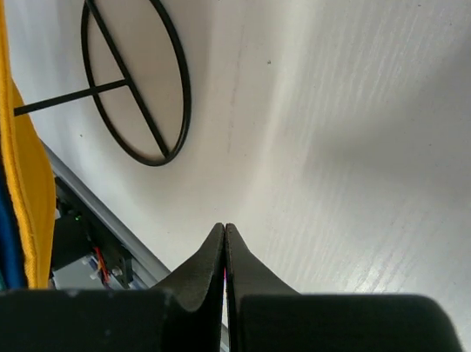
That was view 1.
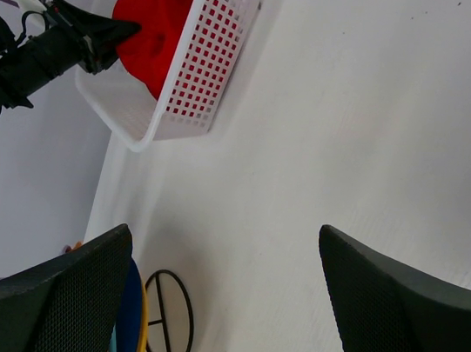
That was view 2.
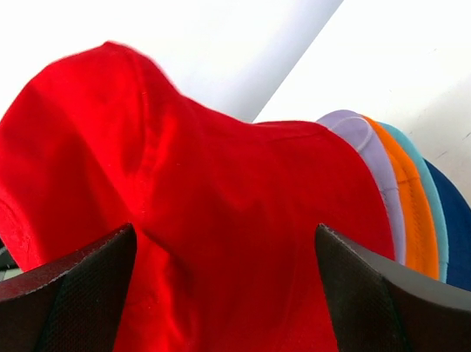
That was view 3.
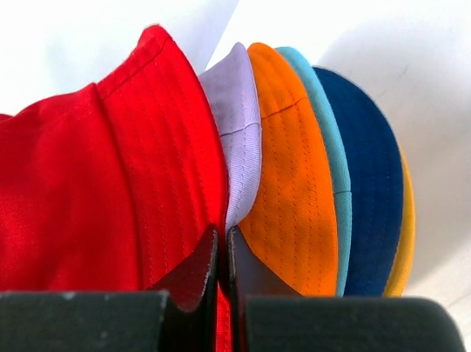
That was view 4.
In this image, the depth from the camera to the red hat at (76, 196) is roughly 16.3 cm.
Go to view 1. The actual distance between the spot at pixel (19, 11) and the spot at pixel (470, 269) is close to 47.1 cm.
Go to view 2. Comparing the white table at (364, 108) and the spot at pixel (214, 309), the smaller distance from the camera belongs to the white table at (364, 108).
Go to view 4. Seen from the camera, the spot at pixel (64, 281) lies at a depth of 15.5 cm.
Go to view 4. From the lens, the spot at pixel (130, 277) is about 15.3 cm away.
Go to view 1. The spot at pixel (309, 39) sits 15.4 cm from the camera.
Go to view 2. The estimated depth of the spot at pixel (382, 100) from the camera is 29.8 cm.
